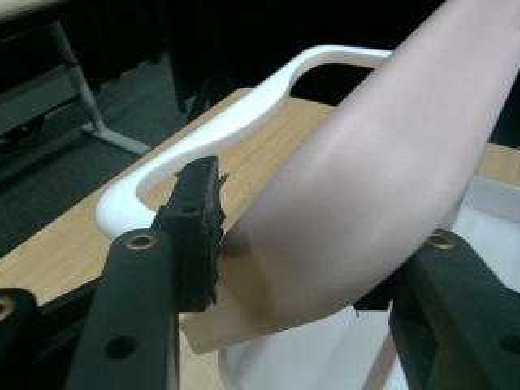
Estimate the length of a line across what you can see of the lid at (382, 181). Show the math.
Actual span ≈ 3.2 cm
Opposite edges: (322, 122), (432, 231)
Apparent span = √((432 − 322)² + (231 − 122)²) = 155 px
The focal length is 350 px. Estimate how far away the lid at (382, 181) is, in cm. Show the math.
Distance from the camera = focal length × actual span / apparent span = 350 × 3.2 / 155 = 7.2 cm
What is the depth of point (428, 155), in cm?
7.2
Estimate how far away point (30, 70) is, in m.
1.610
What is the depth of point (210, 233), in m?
0.087
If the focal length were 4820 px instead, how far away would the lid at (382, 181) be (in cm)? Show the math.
Distance from the camera = focal length × actual span / apparent span = 4820 × 3.2 / 155 = 99.5 cm
